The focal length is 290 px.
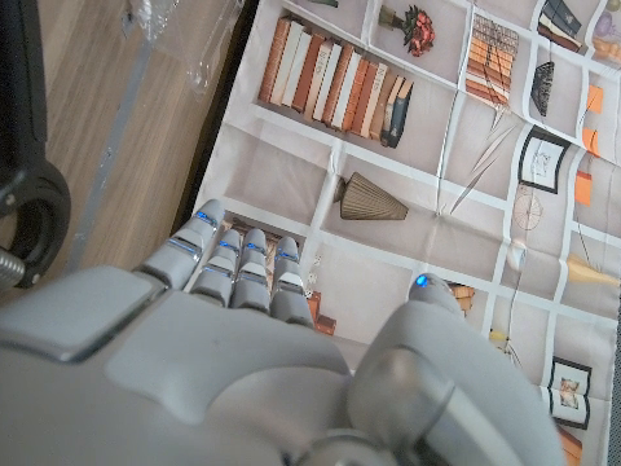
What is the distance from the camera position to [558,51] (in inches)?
24.47

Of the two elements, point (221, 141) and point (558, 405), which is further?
point (558, 405)

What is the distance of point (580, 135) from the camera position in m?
0.60

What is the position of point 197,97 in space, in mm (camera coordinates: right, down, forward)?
(-150, -165, 382)

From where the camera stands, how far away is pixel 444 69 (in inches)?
21.48

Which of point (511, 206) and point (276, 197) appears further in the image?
point (511, 206)

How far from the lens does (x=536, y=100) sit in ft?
1.94

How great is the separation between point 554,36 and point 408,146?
1.432 ft

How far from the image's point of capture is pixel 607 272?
586 millimetres

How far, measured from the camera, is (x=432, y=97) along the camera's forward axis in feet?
1.75

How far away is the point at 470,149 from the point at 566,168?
224 millimetres

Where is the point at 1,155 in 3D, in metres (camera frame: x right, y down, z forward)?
(-0.131, -0.030, 0.121)

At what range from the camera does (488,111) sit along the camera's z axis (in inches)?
21.82

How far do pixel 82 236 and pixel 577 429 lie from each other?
812mm

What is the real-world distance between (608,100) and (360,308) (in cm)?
69.3

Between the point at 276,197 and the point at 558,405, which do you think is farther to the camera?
the point at 558,405

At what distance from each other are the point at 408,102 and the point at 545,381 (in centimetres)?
53.6

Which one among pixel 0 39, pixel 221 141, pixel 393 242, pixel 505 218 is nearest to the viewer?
pixel 0 39

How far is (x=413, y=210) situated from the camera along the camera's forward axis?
508mm

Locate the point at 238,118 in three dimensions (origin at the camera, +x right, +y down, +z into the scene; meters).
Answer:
(-0.111, -0.163, 0.444)

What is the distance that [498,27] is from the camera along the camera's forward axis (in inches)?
23.40

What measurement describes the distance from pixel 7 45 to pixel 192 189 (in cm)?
33.3

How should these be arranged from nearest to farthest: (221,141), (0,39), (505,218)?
(0,39) < (221,141) < (505,218)
